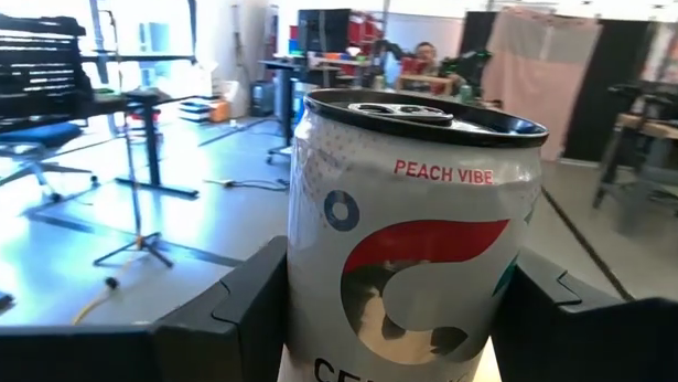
Find the depth of point (x=66, y=208). [centimeters]
Answer: 249 cm
Which is farther from the spot the photo was taken from, point (x=469, y=242) or point (x=222, y=140)?
Answer: point (x=222, y=140)
Is it the case that point (x=399, y=10) lies farther from the camera than point (x=211, y=241)?
Answer: yes
Please give distance of point (x=66, y=208) from point (x=399, y=10). [centimeters]
Answer: 415 cm
What's the spatial distance between point (x=222, y=140) and point (x=548, y=216) in centimeters?
Answer: 359 cm
how far away is point (x=227, y=25) from the camera in this shot
[centimeters]
Answer: 535 cm
